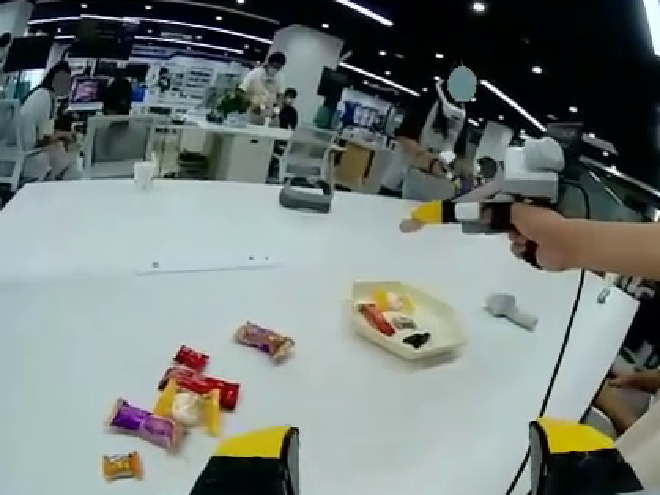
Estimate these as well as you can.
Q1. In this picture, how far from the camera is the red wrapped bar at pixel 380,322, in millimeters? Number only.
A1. 524

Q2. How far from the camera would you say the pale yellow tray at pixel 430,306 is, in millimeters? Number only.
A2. 606

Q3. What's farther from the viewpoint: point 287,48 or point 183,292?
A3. point 287,48

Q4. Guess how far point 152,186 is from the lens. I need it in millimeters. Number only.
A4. 922

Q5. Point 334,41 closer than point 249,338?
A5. no

